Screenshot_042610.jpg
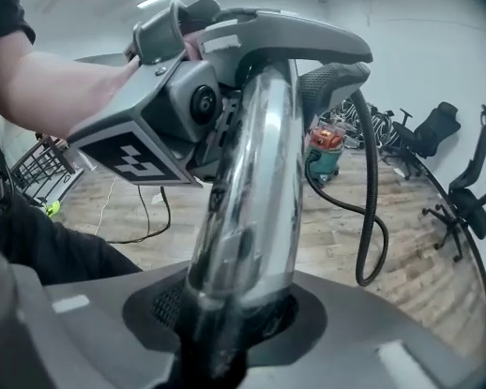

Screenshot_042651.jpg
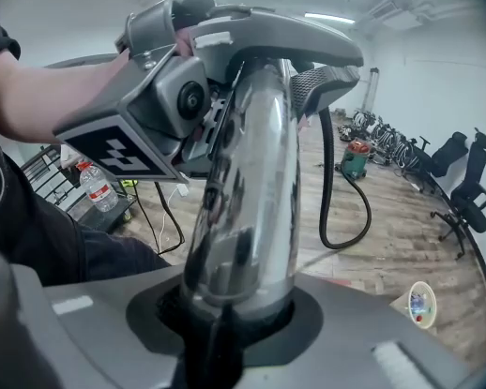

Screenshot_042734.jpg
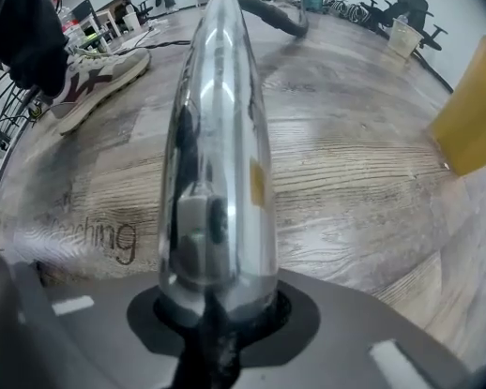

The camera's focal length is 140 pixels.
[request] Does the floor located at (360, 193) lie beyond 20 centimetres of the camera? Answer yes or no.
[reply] No
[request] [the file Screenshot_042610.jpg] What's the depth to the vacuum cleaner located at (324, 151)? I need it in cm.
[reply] 99.8
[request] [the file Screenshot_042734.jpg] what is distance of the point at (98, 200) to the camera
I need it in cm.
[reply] 11.5
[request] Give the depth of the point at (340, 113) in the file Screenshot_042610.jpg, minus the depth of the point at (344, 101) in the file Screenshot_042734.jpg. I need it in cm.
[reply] 212.6
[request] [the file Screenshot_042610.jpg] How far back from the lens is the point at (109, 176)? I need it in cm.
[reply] 148.2
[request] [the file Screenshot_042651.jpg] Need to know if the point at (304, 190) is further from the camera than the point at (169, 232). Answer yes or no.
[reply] Yes
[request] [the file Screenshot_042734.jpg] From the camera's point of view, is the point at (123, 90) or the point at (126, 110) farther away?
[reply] point at (123, 90)
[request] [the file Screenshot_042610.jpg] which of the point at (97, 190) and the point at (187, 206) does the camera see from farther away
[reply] point at (97, 190)
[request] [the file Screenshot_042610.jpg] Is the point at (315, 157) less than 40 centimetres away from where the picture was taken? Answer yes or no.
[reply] No
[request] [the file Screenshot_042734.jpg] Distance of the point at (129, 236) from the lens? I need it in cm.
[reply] 10.4
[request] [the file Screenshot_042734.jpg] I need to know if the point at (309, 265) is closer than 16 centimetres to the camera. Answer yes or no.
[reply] Yes
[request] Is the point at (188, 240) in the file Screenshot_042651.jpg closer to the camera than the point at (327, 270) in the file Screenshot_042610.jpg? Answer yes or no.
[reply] No
